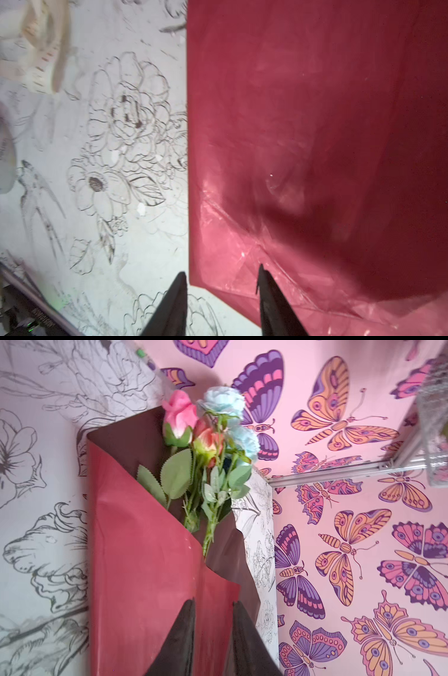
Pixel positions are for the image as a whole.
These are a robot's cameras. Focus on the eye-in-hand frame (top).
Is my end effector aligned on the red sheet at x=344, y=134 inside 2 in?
no

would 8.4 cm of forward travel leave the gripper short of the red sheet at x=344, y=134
no

